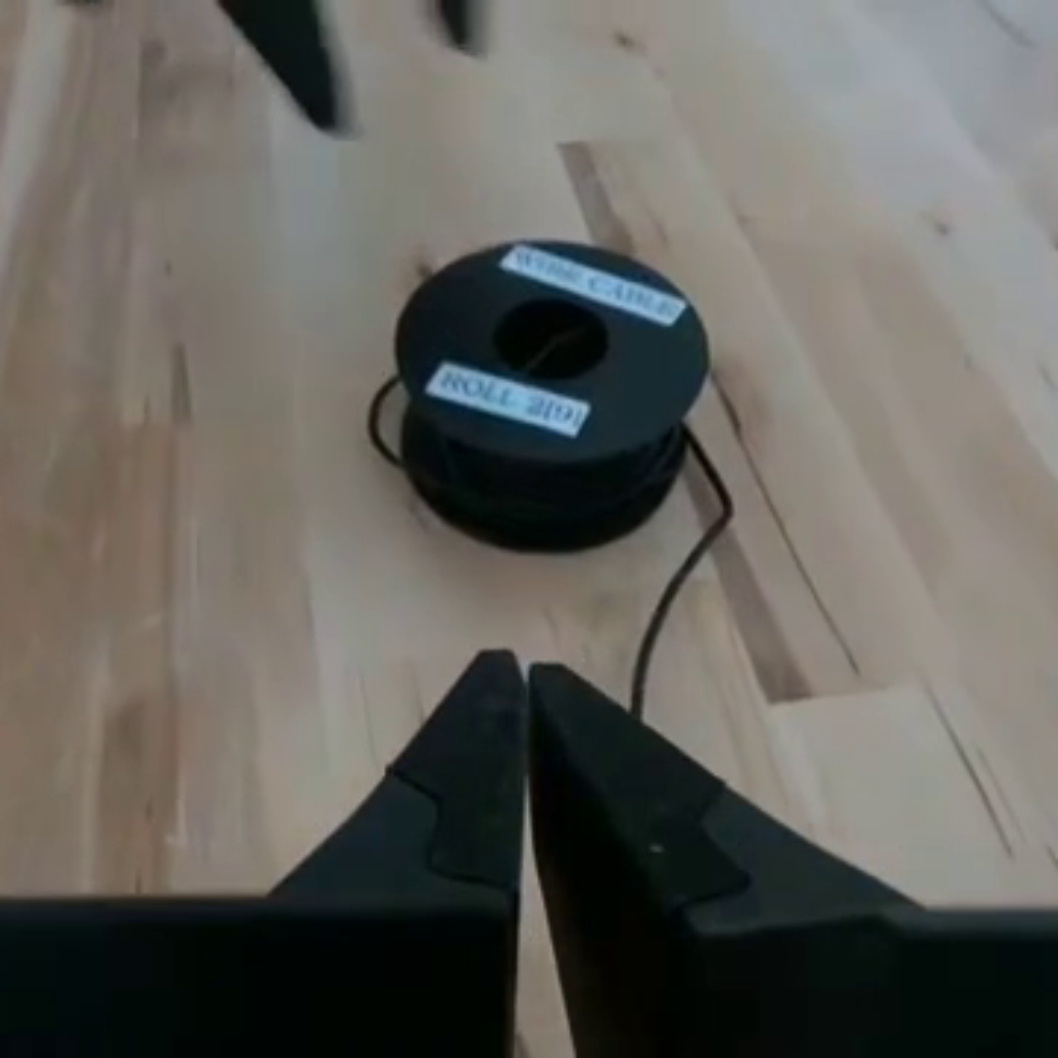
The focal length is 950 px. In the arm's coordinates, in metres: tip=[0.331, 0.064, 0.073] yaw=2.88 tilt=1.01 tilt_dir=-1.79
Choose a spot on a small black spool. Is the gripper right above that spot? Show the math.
Small black spool: at (539, 486)
Going straight down, the gripper lands at: (522, 900)
Offset right in the picture ≈ 0.007 m
Offset up in the picture ≈ 0.073 m
Picture right, in the arm's axes = (cos(yaw), sin(yaw)) = (cos(2.88), sin(2.88)) = (-0.966, 0.259)
Picture up, in the arm's axes = (-sin(yaw), cos(yaw)) = (-0.259, -0.966)
Move = offset right × picture right + offset up × picture up = 0.007 × (-0.966, 0.259) + 0.073 × (-0.259, -0.966) = (-0.026, -0.069) m
Goal = tip + move = (0.331, 0.064) + (-0.026, -0.069) = (0.305, -0.005) m
Distance to move = √((-0.026)² + (-0.069)²) = 0.074 m
Lined up (within 0.02 m)? 0.074 ≥ 0.02, so no
